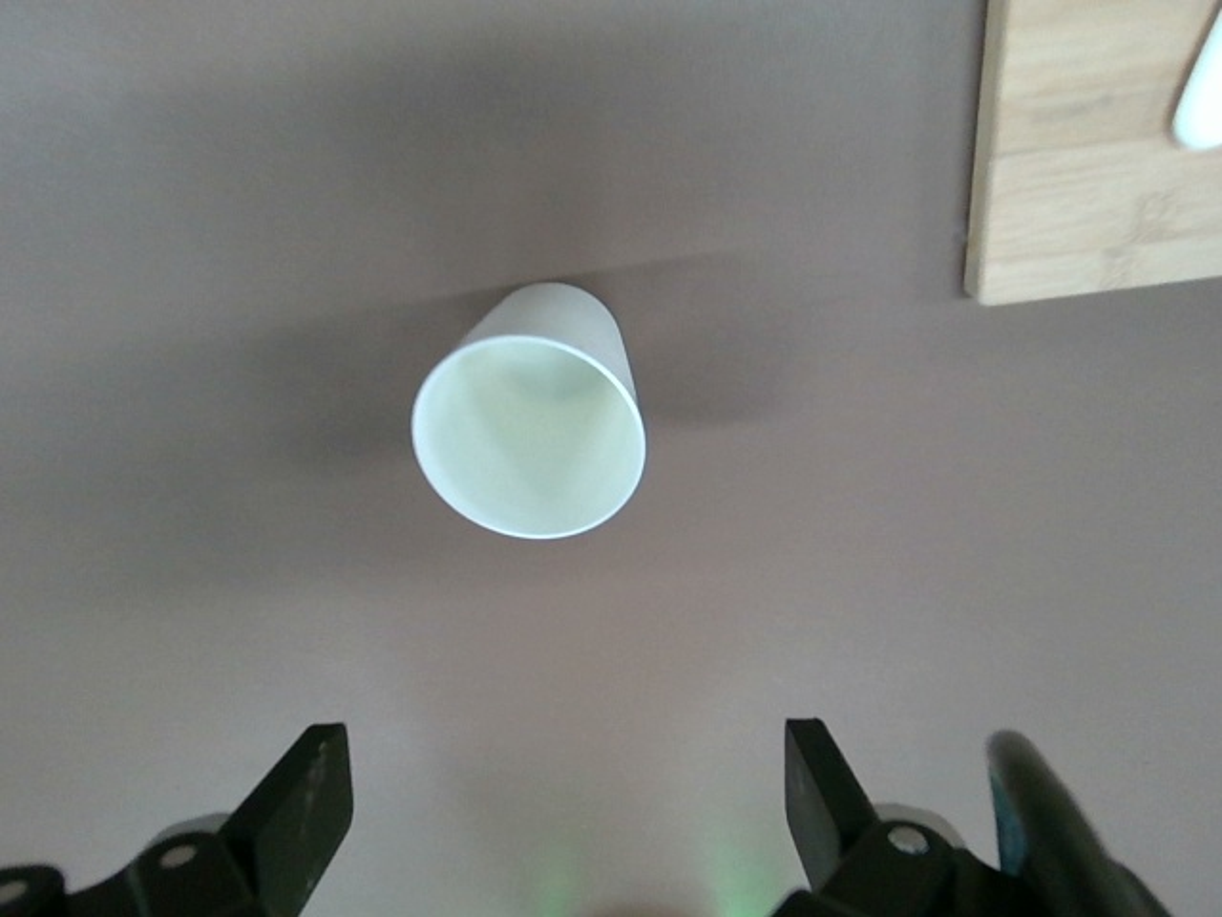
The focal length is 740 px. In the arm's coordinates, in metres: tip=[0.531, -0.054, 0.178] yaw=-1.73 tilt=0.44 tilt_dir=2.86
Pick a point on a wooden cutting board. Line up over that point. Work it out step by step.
Wooden cutting board: at (1089, 199)
Where the gripper would land: (607, 394)
Offset right in the image ≈ 0.169 m
Offset up in the image ≈ 0.080 m
Image right, in the arm's axes = (cos(yaw), sin(yaw)) = (cos(-1.73), sin(-1.73)) = (-0.159, -0.987)
Image up, in the arm's axes = (-sin(yaw), cos(yaw)) = (0.987, -0.159)
Move = offset right × image right + offset up × image up = 0.169 × (-0.159, -0.987) + 0.080 × (0.987, -0.159) = (0.052, -0.180) m
Goal = tip + move = (0.531, -0.054) + (0.052, -0.180) = (0.583, -0.234) m
Length of the move = √(0.052² + (-0.180)²) = 0.187 m
Lined up before moving (within 0.02 m)? 0.187 ≥ 0.02, so no
